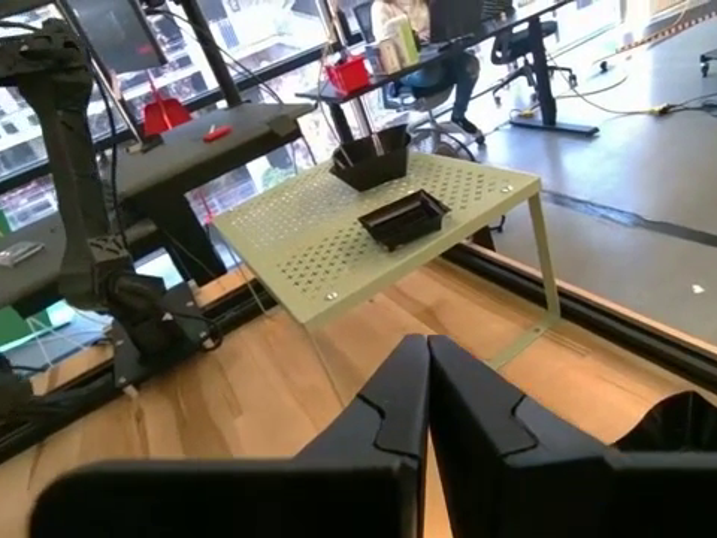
From where the picture was taken, pixel (665,212) is about 201 cm away.
The scene depth at pixel (336,65) is 222 cm.
The distance between the lens and pixel (650,136) is 261 cm.
Relative to the camera, pixel (102,414) sits at a depth of 60 cm.
The image puts pixel (490,118) at a depth of 364 cm.
Between pixel (200,69) and pixel (675,100), the one lying at greater depth is pixel (200,69).
